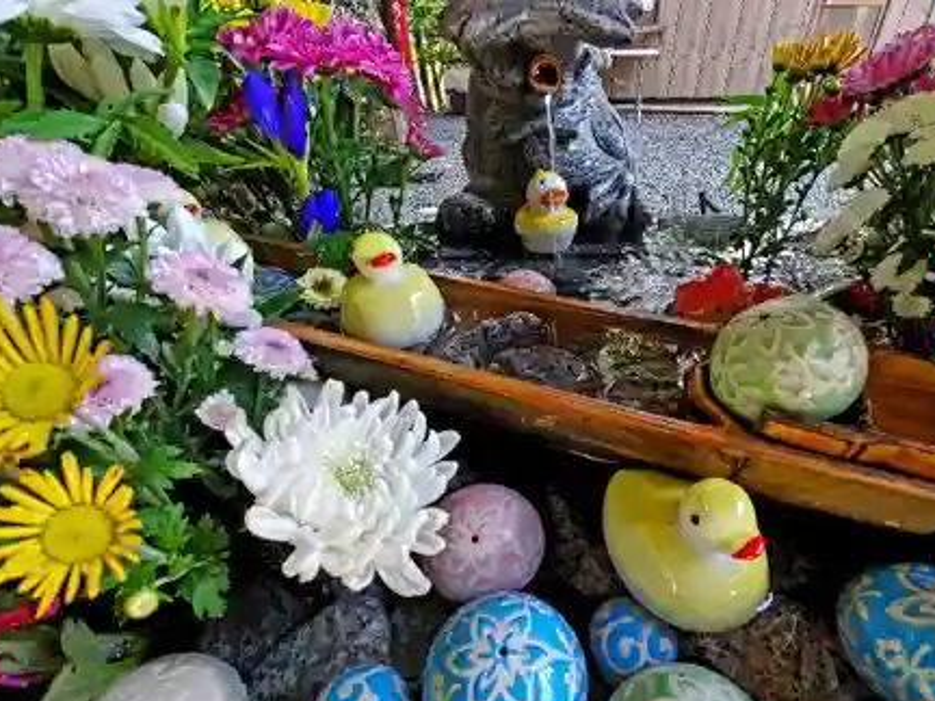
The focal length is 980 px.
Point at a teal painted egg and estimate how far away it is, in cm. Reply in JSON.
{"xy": [927, 652], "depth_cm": 42.4}
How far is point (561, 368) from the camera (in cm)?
52.9
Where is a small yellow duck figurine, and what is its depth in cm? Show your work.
Position in the image: (687, 548)
Edge pixels: (611, 481), (756, 611)
Apparent span = √((756 - 611)² + (611 - 481)²) = 195 px
Real span ≈ 8.9 cm
Depth = focal length × real span / apparent span = 980 × 8.9 / 195 = 44.7 cm
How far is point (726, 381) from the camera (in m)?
0.461
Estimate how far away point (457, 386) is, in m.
0.499
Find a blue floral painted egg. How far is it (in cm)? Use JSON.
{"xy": [505, 689], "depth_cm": 42.7}
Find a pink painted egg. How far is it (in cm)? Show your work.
Position in the image: (488, 544)
Edge pixels: (449, 598), (522, 496)
Apparent span = √((522 - 449)² + (598 - 496)²) = 125 px
Real span ≈ 6.2 cm
Depth = focal length × real span / apparent span = 980 × 6.2 / 125 = 48.6 cm
